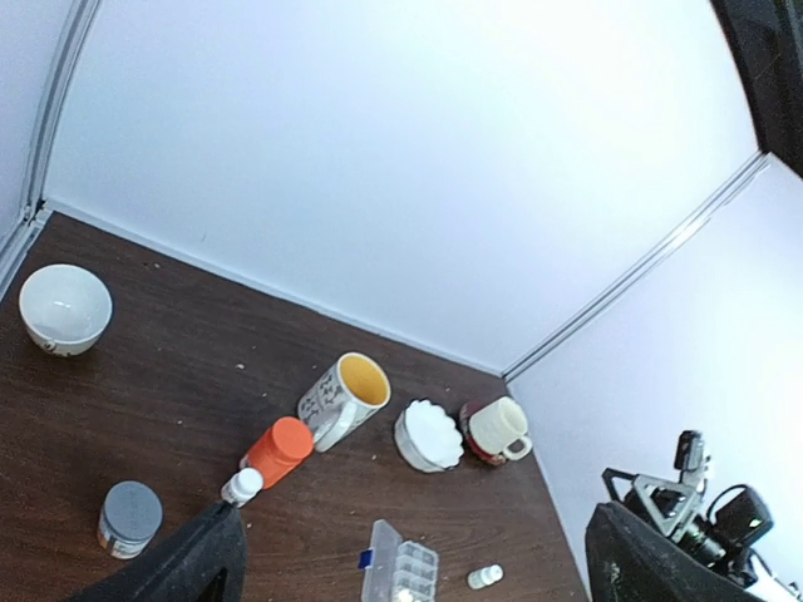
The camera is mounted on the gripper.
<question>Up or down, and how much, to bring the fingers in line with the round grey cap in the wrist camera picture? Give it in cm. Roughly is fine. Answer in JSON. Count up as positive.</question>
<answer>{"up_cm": -17}</answer>
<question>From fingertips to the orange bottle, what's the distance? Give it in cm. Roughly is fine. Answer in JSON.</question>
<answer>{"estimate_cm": 37}</answer>
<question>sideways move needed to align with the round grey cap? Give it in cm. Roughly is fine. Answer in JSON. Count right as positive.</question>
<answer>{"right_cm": -23}</answer>
